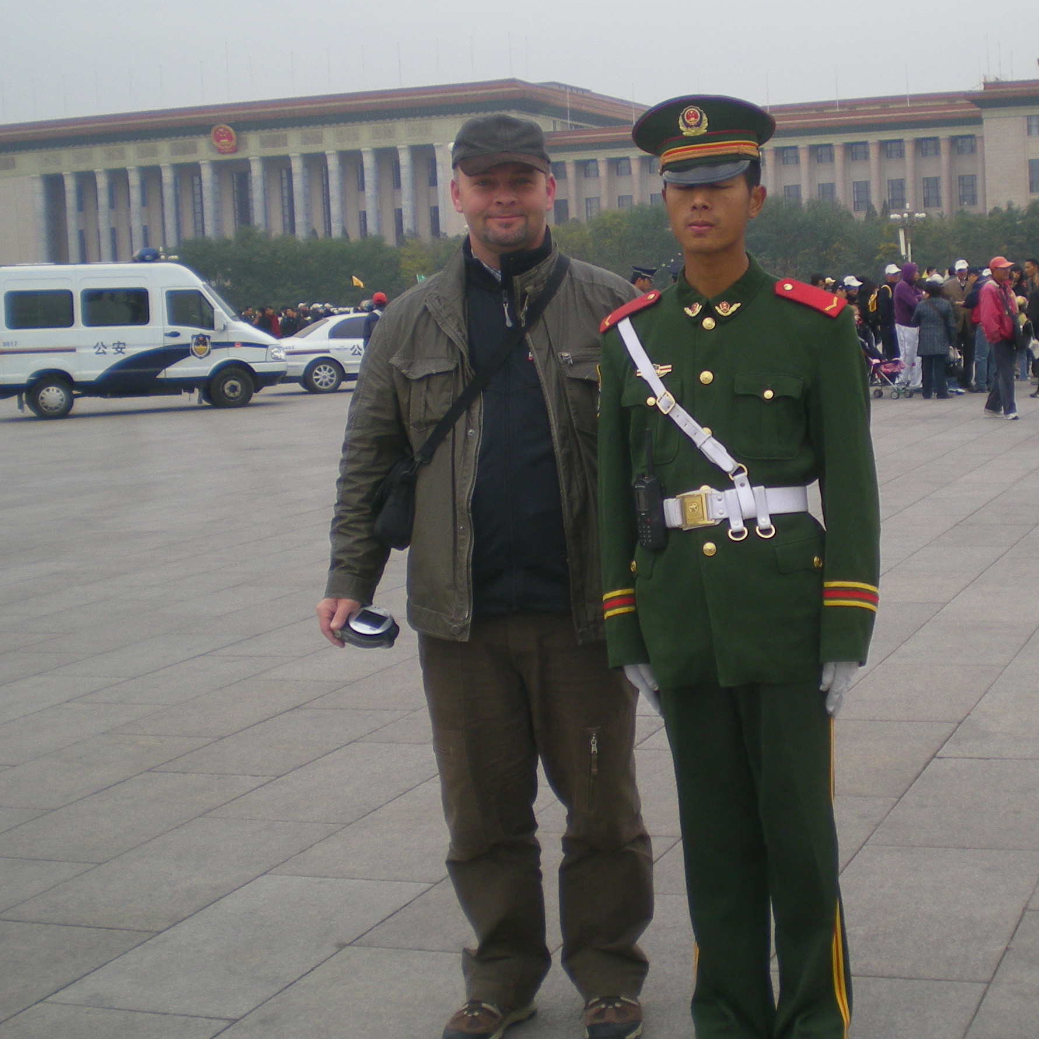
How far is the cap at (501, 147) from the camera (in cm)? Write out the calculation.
Opposite edges: (452, 147), (545, 143)
Physical size ≈ 18.0 cm
Size in pixels = √((545 − 452)² + (147 − 143)²) = 93 px
Focal length ≈ 1970 px
Depth = focal length × physical size ÷ size in pixels = 1970 × 18.0 ÷ 93 = 381.3 cm
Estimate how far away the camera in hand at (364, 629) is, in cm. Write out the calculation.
Opposite edges: (337, 633), (399, 633)
Physical size ≈ 12.1 cm
Size in pixels = 399 − 337 = 62 px
Depth = focal length × physical size ÷ size in pixels = 1970 × 12.1 ÷ 62 = 384.5 cm
